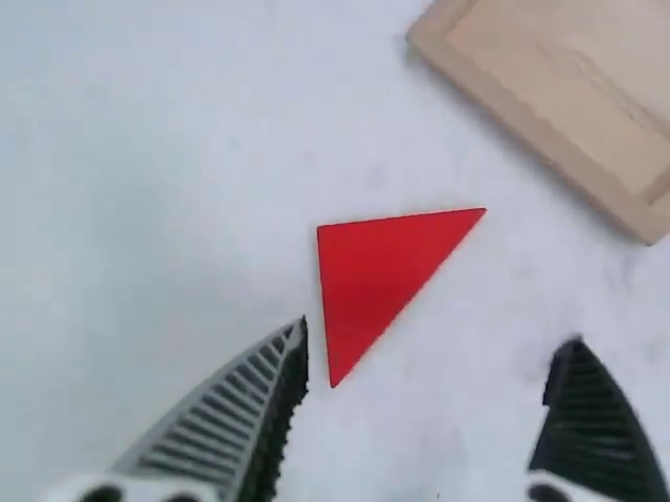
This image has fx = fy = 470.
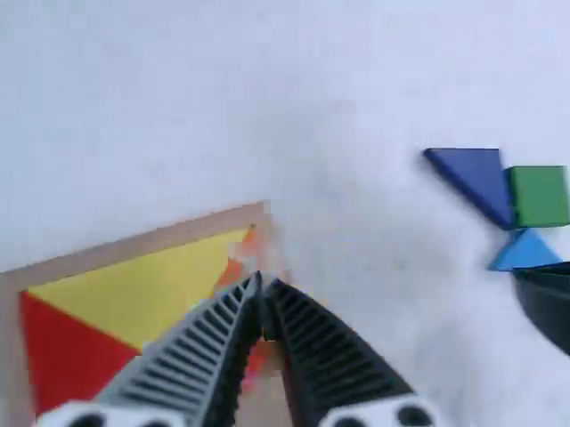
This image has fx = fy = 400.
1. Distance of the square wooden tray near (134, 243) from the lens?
~181 millimetres
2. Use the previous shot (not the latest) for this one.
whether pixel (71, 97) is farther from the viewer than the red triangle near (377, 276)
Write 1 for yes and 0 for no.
1
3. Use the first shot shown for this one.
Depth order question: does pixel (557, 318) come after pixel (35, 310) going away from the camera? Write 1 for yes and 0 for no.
0
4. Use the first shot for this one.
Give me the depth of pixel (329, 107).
~194 millimetres
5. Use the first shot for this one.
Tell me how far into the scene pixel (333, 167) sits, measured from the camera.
~195 millimetres
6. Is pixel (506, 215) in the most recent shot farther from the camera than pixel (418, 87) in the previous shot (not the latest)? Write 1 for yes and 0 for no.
1
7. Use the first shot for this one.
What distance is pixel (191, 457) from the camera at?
~83 millimetres
